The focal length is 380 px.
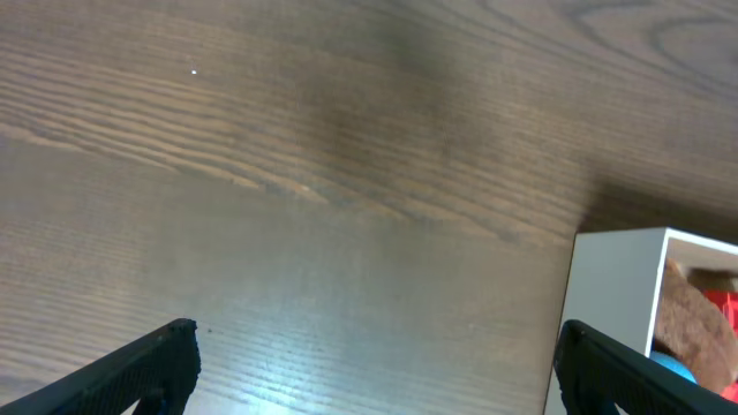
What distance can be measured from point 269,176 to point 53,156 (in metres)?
0.185

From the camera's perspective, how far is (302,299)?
0.327 metres

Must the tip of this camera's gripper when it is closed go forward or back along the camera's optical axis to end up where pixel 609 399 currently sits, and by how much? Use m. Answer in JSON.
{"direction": "back", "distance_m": 0.017}

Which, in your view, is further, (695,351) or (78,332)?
(78,332)

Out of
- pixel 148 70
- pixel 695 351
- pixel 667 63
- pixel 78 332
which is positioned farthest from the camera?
pixel 667 63

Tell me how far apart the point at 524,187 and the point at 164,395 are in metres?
0.342

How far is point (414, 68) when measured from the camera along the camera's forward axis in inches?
14.24

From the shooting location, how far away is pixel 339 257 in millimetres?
334

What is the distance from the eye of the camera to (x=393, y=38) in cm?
36.3

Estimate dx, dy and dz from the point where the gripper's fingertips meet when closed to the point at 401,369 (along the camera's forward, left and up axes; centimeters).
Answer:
(23.3, -2.8, -10.8)

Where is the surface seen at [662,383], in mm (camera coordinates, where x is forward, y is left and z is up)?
(64, -50, -30)

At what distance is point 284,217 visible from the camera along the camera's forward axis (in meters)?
0.333

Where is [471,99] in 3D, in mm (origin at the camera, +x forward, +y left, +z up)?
(364, -97, 106)

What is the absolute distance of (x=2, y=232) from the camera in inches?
12.18

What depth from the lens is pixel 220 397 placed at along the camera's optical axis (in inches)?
12.24

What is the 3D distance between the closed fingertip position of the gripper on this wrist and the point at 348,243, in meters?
0.242

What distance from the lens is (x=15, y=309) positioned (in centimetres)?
30.4

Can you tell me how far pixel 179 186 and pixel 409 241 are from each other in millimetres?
210

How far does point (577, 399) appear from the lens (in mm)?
89

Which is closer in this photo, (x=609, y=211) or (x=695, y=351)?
(x=695, y=351)

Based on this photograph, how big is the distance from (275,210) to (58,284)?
187mm

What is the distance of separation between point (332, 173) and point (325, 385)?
0.608ft

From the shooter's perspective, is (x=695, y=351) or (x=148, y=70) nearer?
(x=695, y=351)

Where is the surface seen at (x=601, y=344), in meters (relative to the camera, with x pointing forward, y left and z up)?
(0.081, -0.050, -0.030)

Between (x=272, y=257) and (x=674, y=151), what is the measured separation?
1.352 feet

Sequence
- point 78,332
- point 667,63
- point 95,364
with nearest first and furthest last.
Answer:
point 95,364
point 78,332
point 667,63

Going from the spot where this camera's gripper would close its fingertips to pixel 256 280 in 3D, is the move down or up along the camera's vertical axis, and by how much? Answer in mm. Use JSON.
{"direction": "down", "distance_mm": 29}
